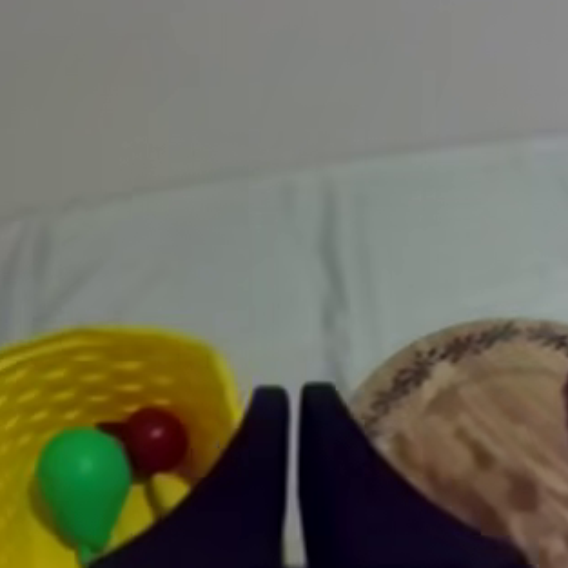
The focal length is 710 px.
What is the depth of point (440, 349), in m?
0.591
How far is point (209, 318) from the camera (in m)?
0.629
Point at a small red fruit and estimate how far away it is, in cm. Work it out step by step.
Location: (155, 438)
Opposite edges: (138, 412), (161, 473)
Size in pixels = sqrt((161 - 138)^2 + (473 - 412)^2) = 65 px
True size ≈ 4.8 cm
Depth = focal length * true size / size in pixels = 710 * 4.8 / 65 = 52.4 cm
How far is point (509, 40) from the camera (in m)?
0.707
